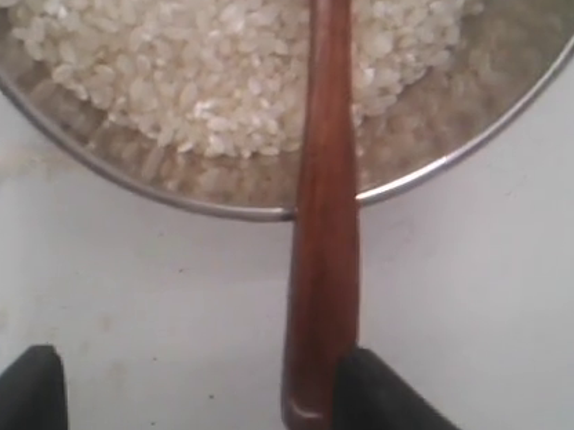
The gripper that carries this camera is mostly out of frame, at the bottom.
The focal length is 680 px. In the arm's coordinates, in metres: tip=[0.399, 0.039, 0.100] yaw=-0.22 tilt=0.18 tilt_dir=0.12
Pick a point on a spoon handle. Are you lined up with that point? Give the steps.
Spoon handle: pixel (324, 222)
Going straight down, the gripper lands at: (138, 249)
Offset right in the image ≈ 0.030 m
Offset up in the image ≈ 0.030 m
Image right, in the arm's axes = (cos(yaw), sin(yaw)) = (cos(-0.22), sin(-0.22)) = (0.976, -0.218)
Image up, in the arm's axes = (-sin(yaw), cos(yaw)) = (0.218, 0.976)
Move = offset right × image right + offset up × image up = 0.030 × (0.976, -0.218) + 0.030 × (0.218, 0.976) = (0.036, 0.023) m
Goal = tip + move = (0.399, 0.039) + (0.036, 0.023) = (0.435, 0.062) m
Length of the move = √(0.036² + 0.023²) = 0.043 m
Lined up (within 0.02 m)? 0.043 ≥ 0.02, so no
